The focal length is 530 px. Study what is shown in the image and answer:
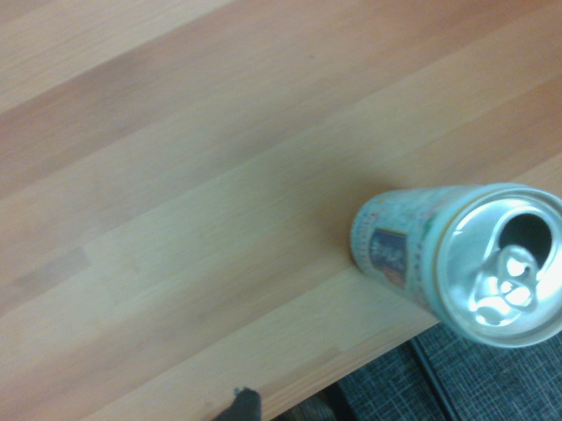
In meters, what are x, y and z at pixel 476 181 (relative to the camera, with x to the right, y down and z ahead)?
(0.117, -0.015, 0.322)

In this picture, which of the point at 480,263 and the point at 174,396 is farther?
the point at 174,396

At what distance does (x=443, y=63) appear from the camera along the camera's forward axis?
32.3 centimetres

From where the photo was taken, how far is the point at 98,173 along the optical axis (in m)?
0.300

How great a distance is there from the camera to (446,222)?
207 millimetres

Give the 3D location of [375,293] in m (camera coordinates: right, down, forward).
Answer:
(0.056, 0.052, 0.318)

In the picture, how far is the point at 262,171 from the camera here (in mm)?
308

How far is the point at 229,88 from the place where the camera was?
12.09 inches

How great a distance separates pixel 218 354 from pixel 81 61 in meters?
0.182

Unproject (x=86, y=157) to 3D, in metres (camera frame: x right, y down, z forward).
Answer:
(-0.109, -0.027, 0.300)

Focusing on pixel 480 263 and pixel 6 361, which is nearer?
pixel 480 263

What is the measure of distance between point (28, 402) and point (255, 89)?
0.214 meters

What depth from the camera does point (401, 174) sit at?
1.042 ft

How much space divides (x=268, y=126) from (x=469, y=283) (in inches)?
6.01

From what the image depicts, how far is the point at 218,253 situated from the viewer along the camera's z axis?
0.997 feet

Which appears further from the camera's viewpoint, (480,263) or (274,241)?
(274,241)

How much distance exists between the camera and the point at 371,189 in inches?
12.41

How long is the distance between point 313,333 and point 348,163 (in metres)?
0.102

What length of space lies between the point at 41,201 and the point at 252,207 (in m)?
0.116

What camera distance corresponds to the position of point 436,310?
0.209 m

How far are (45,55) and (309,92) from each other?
149 millimetres
